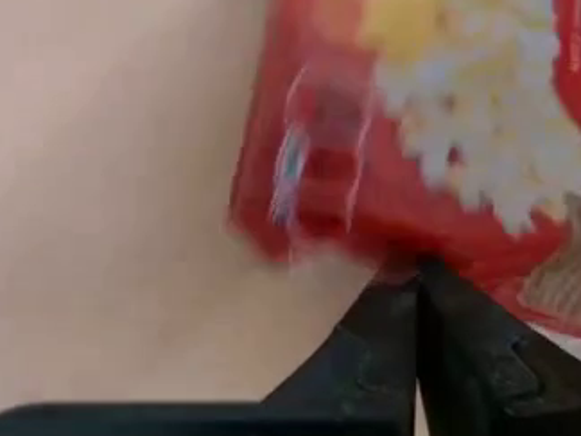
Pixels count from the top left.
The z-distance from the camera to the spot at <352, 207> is 10 centimeters.
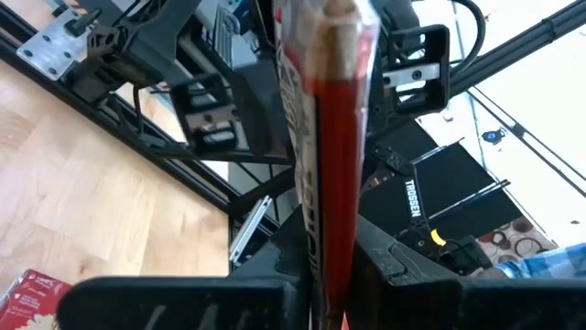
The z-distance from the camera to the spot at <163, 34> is 43 centimeters.
